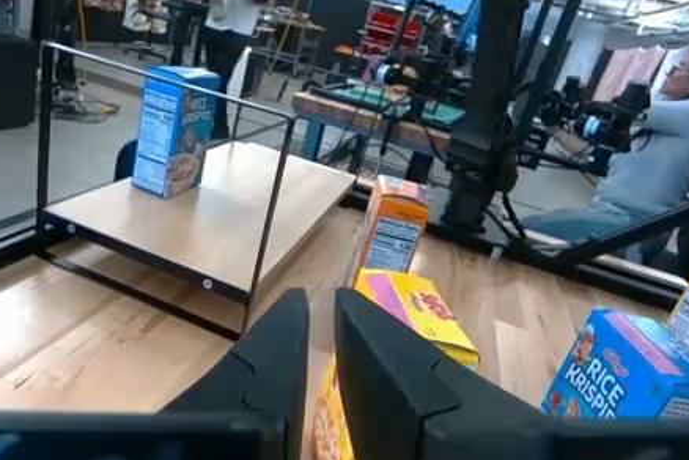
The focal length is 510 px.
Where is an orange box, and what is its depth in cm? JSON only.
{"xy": [397, 215], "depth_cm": 41.9}
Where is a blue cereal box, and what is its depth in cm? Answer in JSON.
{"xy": [631, 375], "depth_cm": 26.0}
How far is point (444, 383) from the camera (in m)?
0.066
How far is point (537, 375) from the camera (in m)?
0.447
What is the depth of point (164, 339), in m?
0.376
